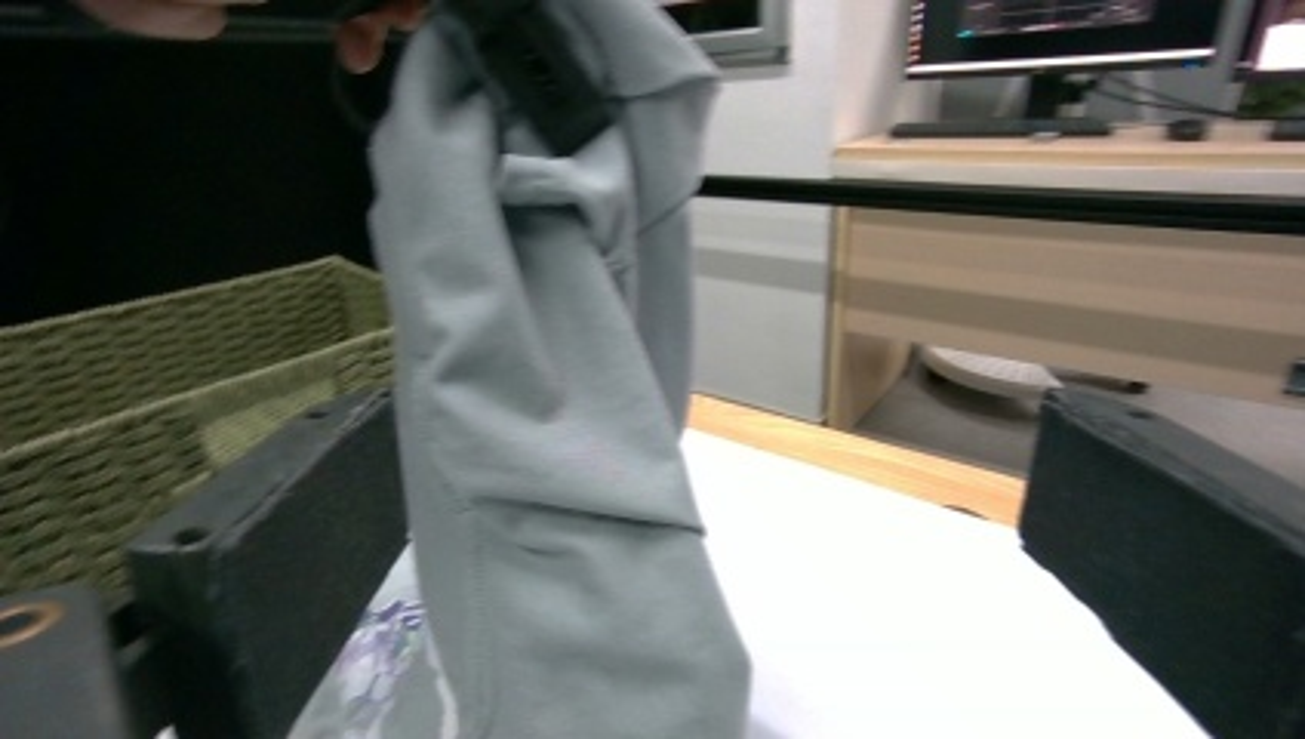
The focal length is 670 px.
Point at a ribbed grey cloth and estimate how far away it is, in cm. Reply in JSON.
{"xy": [530, 244], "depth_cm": 20.4}
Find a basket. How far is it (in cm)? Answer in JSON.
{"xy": [152, 383], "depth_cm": 56.0}
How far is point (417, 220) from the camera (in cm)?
19.0
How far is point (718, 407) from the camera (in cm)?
62.8
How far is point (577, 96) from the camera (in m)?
0.19
